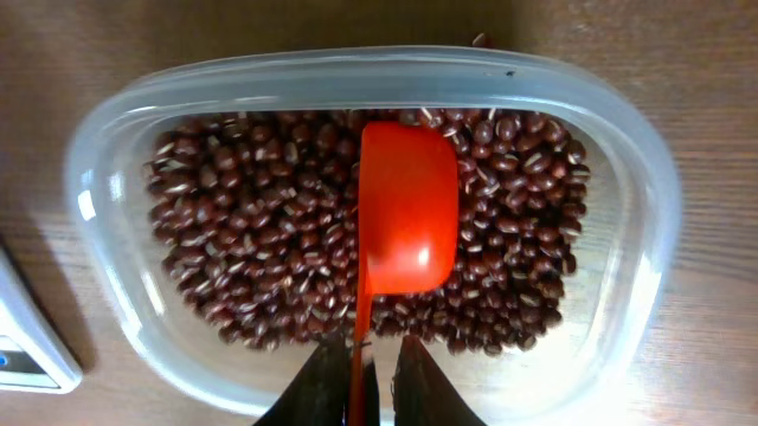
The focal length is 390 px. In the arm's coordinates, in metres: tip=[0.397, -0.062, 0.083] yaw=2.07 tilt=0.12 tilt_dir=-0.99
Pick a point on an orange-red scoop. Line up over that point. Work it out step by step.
Orange-red scoop: at (406, 207)
Spot straight below the gripper: (385, 292)
Error right in the image ≈ 0.005 m
Error up in the image ≈ 0.028 m
Image right, in the arm's axes = (cos(yaw), sin(yaw)) = (cos(2.07), sin(2.07)) = (-0.479, 0.878)
Image up, in the arm's axes = (-sin(yaw), cos(yaw)) = (-0.878, -0.479)
Move = error right * image right + error up * image up = 0.005 * (-0.479, 0.878) + 0.028 * (-0.878, -0.479) = (-0.027, -0.009) m
Goal = tip + move = (0.397, -0.062) + (-0.027, -0.009) = (0.370, -0.071) m
Distance to move = sqrt((-0.027)^2 + (-0.009)^2) = 0.028 m
Lined up before moving (within 0.02 m)? 0.028 >= 0.02, so no
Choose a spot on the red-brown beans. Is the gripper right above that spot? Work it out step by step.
Red-brown beans: at (248, 237)
Spot straight below the gripper: (385, 292)
Error right in the image ≈ -0.046 m
Error up in the image ≈ 0.011 m
Image right, in the arm's axes = (cos(yaw), sin(yaw)) = (cos(2.07), sin(2.07)) = (-0.479, 0.878)
Image up, in the arm's axes = (-sin(yaw), cos(yaw)) = (-0.878, -0.479)
Move = error right * image right + error up * image up = -0.046 * (-0.479, 0.878) + 0.011 * (-0.878, -0.479) = (0.012, -0.046) m
Goal = tip + move = (0.397, -0.062) + (0.012, -0.046) = (0.409, -0.108) m
Distance to move = sqrt(0.012^2 + (-0.046)^2) = 0.048 m
Lined up (within 0.02 m)? 0.048 >= 0.02, so no
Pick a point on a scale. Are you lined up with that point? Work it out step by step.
Scale: at (29, 354)
Spot straight below the gripper: (385, 292)
Error right in the image ≈ -0.226 m
Error up in the image ≈ -0.107 m
Image right, in the arm's axes = (cos(yaw), sin(yaw)) = (cos(2.07), sin(2.07)) = (-0.479, 0.878)
Image up, in the arm's axes = (-sin(yaw), cos(yaw)) = (-0.878, -0.479)
Move = error right * image right + error up * image up = -0.226 * (-0.479, 0.878) + (-0.107) * (-0.878, -0.479) = (0.202, -0.147) m
Goal = tip + move = (0.397, -0.062) + (0.202, -0.147) = (0.599, -0.209) m
Distance to move = sqrt(0.202^2 + (-0.147)^2) = 0.250 m
Lined up (within 0.02 m)? 0.250 >= 0.02, so no
